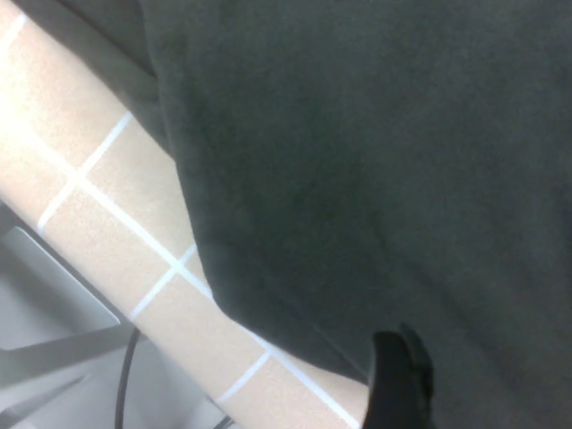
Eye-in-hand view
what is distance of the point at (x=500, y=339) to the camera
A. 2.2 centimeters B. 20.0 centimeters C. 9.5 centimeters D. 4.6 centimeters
B. 20.0 centimeters
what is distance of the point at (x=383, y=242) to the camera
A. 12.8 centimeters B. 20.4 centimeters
B. 20.4 centimeters
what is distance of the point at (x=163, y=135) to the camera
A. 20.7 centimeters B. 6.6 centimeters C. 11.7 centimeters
A. 20.7 centimeters
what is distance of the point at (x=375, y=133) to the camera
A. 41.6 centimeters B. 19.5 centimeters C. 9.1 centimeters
B. 19.5 centimeters
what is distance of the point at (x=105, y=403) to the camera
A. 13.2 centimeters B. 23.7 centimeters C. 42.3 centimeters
C. 42.3 centimeters
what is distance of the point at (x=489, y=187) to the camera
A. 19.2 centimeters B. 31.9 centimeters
A. 19.2 centimeters
